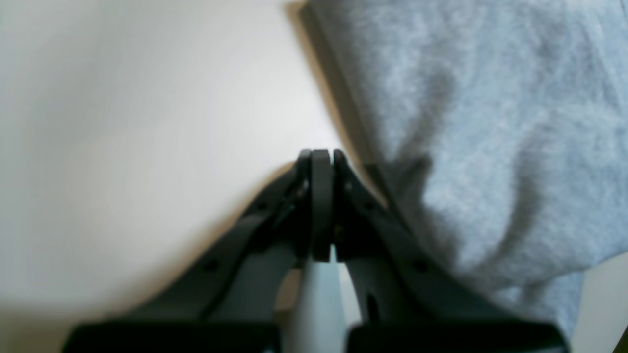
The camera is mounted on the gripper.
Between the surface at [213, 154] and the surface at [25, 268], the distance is 0.07 m.
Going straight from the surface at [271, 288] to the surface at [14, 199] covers 0.09 m.
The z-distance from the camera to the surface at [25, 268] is 0.09 m.
